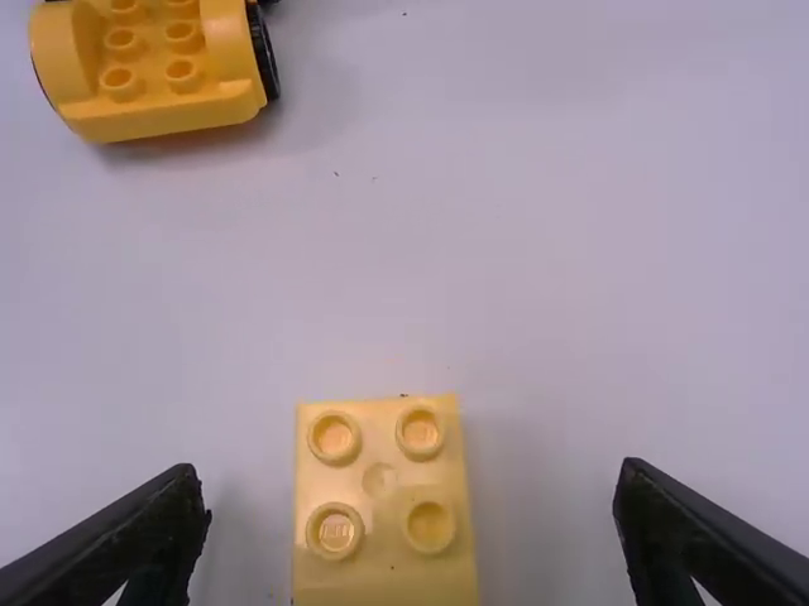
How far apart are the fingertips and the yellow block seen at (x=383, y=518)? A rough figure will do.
11 millimetres.

